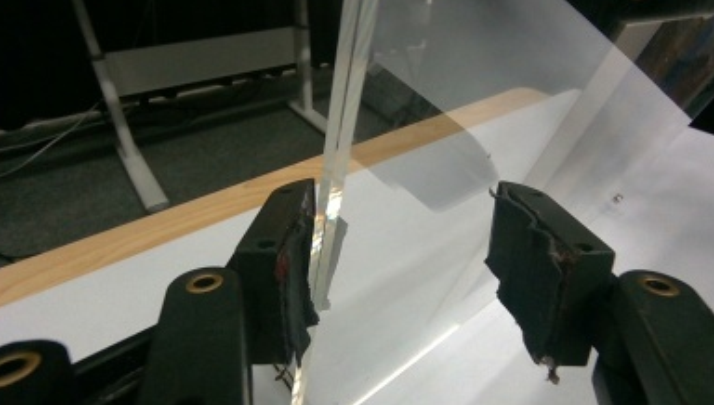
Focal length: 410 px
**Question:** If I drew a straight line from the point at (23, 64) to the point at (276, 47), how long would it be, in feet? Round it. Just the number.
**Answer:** 3

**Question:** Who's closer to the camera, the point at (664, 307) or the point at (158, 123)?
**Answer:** point at (664, 307)

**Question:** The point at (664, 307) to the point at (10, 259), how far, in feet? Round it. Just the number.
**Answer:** 5

